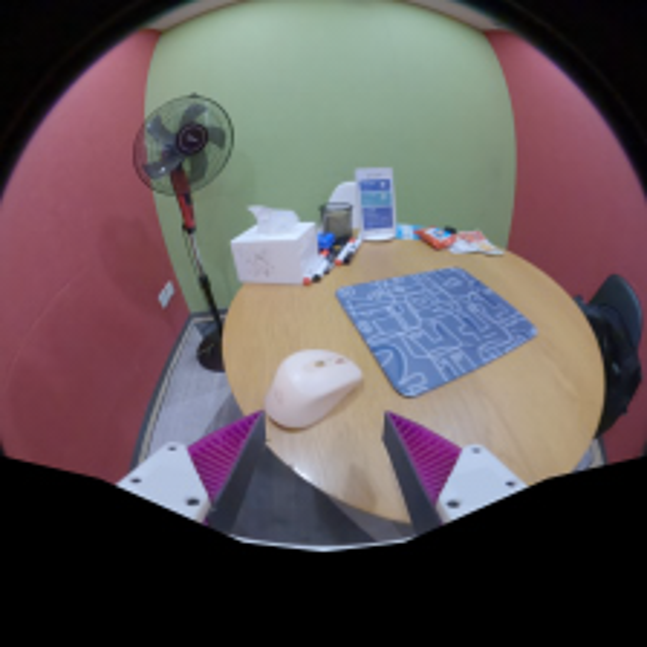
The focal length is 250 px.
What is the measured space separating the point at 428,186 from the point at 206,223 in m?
1.34

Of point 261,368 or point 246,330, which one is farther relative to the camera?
point 246,330

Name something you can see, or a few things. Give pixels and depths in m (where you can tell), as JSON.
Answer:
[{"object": "upright card", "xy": [376, 197], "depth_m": 0.585}, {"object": "white tissue box", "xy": [272, 246], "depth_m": 0.443}, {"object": "blue patterned mat", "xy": [434, 319], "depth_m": 0.363}, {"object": "red-and-black fan", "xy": [186, 140], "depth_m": 0.610}, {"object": "round wooden table", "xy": [492, 368], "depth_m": 0.276}, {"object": "pink wall", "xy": [73, 261]}]

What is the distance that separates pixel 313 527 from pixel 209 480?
2.828ft

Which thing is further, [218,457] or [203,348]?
[203,348]

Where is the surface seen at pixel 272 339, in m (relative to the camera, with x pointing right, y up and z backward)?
(-0.074, -0.024, -0.361)

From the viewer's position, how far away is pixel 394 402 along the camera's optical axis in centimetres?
25.9

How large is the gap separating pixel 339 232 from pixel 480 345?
17.38 inches

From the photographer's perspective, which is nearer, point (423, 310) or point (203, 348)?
point (423, 310)

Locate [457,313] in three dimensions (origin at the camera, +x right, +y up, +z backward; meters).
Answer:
(0.217, 0.015, -0.370)

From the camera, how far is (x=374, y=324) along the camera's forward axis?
362mm

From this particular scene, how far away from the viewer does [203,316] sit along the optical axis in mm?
1683

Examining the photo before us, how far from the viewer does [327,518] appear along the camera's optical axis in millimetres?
679

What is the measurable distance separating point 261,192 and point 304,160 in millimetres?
295

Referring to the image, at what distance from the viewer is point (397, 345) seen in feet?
1.07

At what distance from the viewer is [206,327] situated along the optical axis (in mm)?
1633

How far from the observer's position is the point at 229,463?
95mm

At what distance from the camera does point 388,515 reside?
0.528 feet
